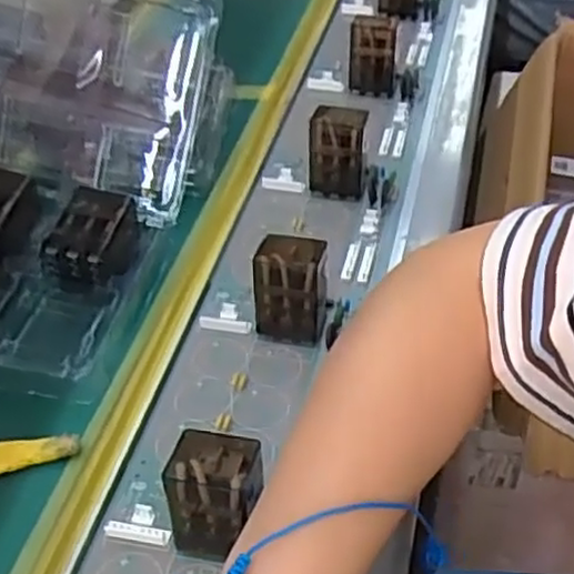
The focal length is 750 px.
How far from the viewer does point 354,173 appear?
61.4 centimetres

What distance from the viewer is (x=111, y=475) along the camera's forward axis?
0.432 m

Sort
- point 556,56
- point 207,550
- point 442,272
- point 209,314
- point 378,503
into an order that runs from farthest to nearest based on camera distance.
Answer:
point 556,56 → point 209,314 → point 207,550 → point 442,272 → point 378,503

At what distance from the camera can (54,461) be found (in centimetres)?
42.7

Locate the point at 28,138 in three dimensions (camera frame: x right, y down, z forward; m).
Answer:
(-0.189, -0.105, 0.609)

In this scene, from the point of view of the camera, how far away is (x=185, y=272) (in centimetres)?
55.6

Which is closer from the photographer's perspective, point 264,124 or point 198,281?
point 198,281

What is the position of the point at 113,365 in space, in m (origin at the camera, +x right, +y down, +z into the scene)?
(-0.106, 0.051, 0.477)

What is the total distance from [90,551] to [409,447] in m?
0.197

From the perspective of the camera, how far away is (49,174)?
2.027ft

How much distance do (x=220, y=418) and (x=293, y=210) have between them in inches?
8.57

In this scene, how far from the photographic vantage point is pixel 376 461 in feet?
1.015

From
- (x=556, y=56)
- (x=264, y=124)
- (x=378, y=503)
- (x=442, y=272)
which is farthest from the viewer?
(x=556, y=56)

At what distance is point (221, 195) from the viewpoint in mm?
625

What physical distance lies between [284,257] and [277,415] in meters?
0.102

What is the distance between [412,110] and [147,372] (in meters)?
0.383

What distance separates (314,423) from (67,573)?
0.176m

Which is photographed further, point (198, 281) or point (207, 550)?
point (198, 281)

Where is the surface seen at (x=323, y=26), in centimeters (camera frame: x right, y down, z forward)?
(4.2, -26.5, 84.2)

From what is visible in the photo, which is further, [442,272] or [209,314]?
[209,314]

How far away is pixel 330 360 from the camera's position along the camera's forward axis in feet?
1.094

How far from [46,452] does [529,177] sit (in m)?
0.631

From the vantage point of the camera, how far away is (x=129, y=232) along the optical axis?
22.55 inches
